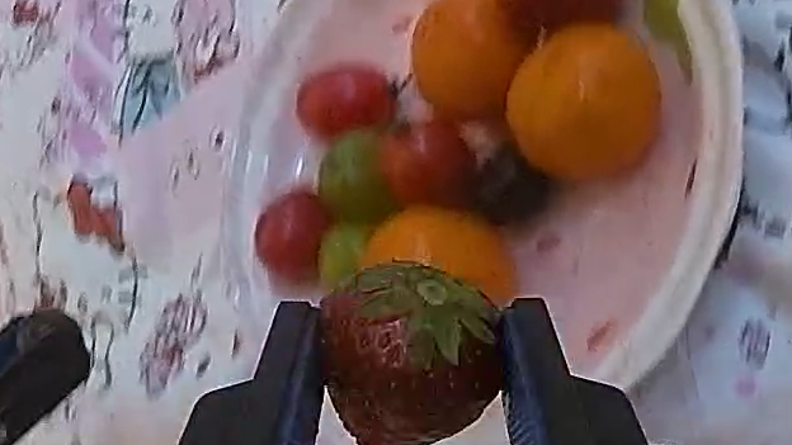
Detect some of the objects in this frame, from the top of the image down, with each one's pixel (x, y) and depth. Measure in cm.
- red cherry tomato: [334, 102], 27.6 cm
- orange tangerine: [585, 105], 19.9 cm
- red cherry tomato: [430, 162], 23.4 cm
- green grape: [353, 184], 25.7 cm
- dark purple fruit: [507, 190], 22.4 cm
- red cherry tomato: [290, 232], 26.5 cm
- orange tangerine: [463, 246], 21.5 cm
- green grape: [342, 249], 24.9 cm

